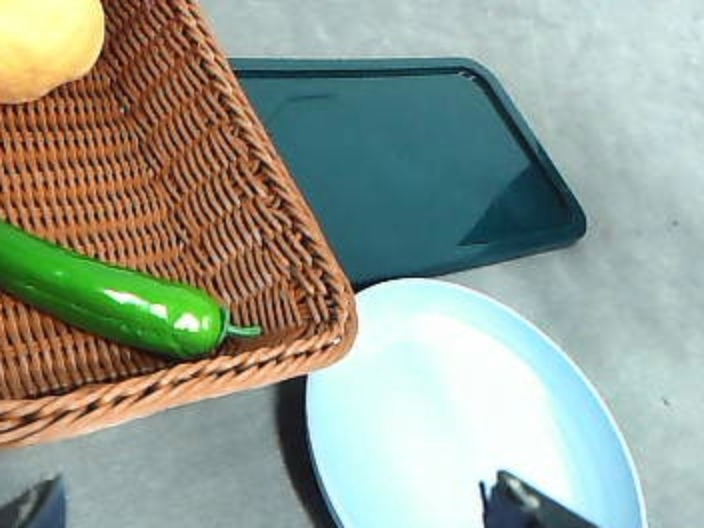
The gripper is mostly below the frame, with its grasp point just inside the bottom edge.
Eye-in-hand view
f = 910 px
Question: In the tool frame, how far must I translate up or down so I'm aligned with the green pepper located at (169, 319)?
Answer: Down 2.2 inches.

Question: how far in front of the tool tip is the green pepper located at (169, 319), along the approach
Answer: ~9.1 inches.

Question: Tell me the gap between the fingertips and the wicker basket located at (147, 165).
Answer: ~13.8 inches.

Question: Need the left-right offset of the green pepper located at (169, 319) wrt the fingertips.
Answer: Left 1.8 inches.

